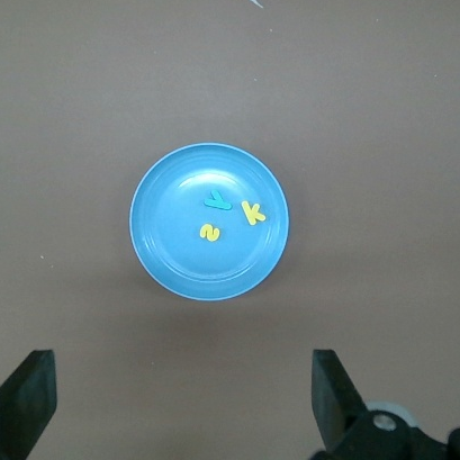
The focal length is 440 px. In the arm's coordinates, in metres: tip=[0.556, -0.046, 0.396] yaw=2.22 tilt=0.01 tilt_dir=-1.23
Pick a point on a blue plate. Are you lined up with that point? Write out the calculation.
Blue plate: pixel (207, 213)
Where the gripper would land: (209, 217)
Error right in the picture ≈ -0.002 m
Error up in the picture ≈ 0.007 m
Picture right, in the arm's axes = (cos(yaw), sin(yaw)) = (cos(2.22), sin(2.22)) = (-0.605, 0.797)
Picture up, in the arm's axes = (-sin(yaw), cos(yaw)) = (-0.797, -0.605)
Move = error right * picture right + error up * picture up = -0.002 * (-0.605, 0.797) + 0.007 * (-0.797, -0.605) = (-0.004, -0.006) m
Target = tip + move = (0.556, -0.046) + (-0.004, -0.006) = (0.552, -0.052) m
Length of the move = sqrt((-0.004)^2 + (-0.006)^2) = 0.007 m
Lined up (within 0.02 m)? 0.007 < 0.02, so yes
